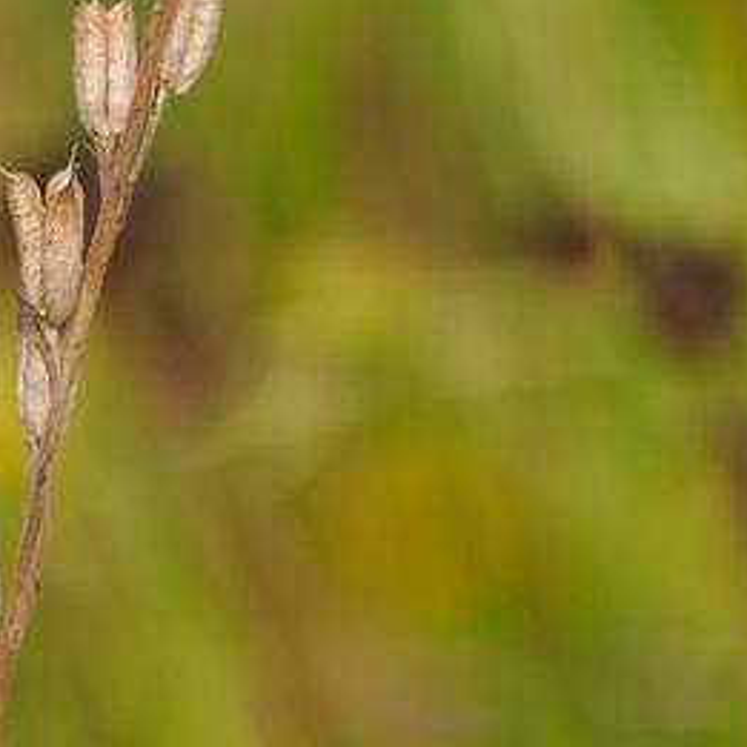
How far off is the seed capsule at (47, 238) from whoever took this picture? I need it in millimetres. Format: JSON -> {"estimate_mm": 301}
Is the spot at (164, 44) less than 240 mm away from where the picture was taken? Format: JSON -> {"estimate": false}
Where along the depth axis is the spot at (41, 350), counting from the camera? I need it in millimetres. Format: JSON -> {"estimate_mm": 298}
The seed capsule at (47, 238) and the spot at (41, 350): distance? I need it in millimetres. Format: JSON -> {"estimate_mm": 9}
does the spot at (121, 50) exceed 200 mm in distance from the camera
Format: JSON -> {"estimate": true}
